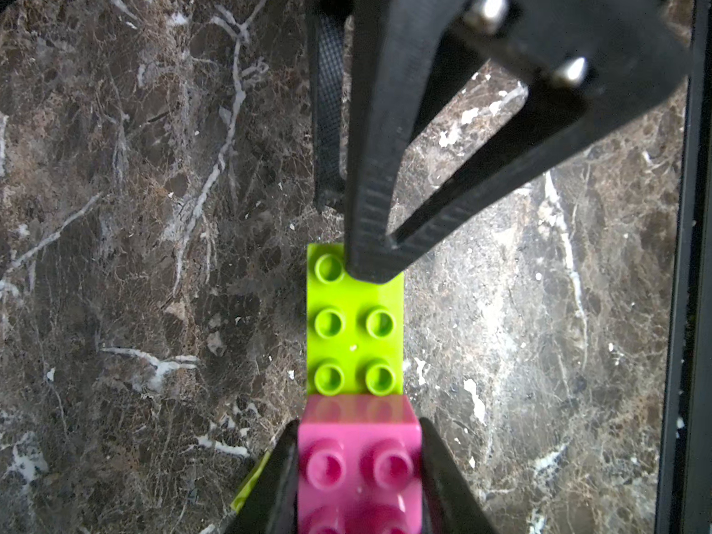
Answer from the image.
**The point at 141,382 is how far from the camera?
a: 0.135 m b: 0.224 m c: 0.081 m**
b

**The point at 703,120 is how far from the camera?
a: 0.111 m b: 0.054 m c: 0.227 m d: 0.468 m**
c

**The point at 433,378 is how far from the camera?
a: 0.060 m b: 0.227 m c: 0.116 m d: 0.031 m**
b

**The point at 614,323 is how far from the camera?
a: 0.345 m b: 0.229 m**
b

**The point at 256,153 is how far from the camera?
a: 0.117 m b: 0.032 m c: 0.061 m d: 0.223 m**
d

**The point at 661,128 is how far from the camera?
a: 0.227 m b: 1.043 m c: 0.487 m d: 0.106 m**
a

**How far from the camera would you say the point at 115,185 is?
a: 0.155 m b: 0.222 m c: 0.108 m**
b

